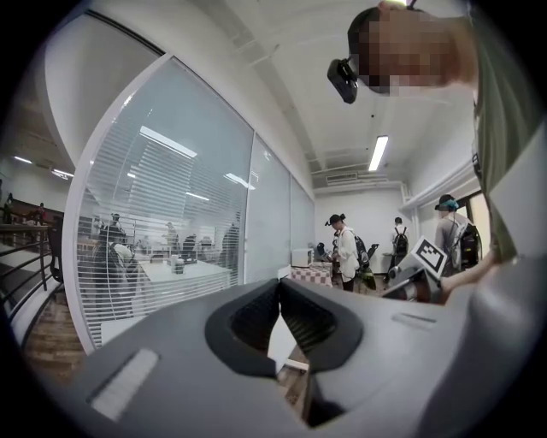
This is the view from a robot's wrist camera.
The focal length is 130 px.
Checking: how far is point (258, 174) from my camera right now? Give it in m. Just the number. 1.350
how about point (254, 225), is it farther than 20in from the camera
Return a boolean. true
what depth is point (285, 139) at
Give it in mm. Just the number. 2080
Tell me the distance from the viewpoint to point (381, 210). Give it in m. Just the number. 3.196
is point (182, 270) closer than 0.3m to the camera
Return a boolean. false
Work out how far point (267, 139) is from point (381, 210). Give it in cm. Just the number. 382.3
